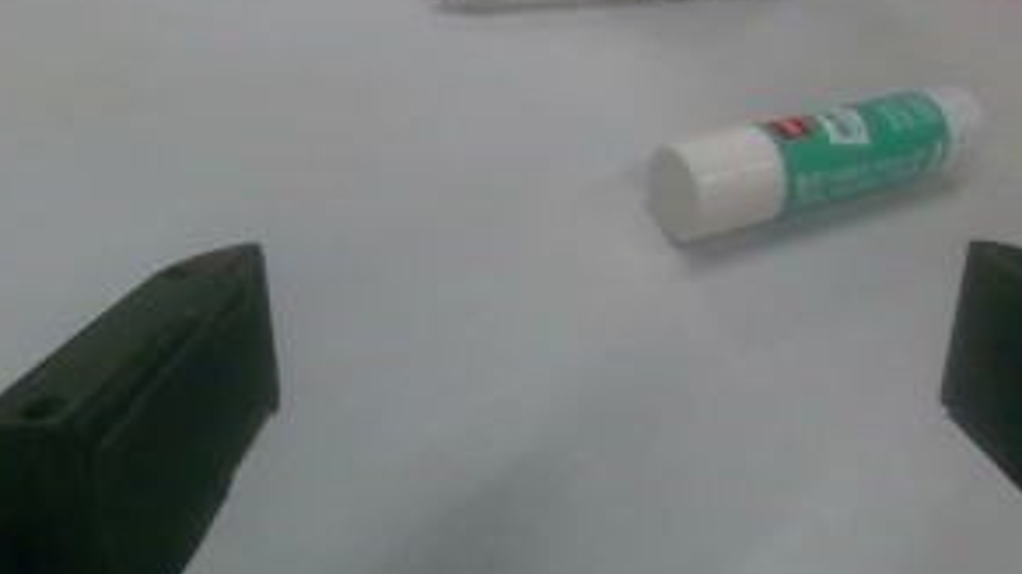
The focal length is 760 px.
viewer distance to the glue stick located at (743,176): 187 mm
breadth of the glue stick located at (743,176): 23 mm
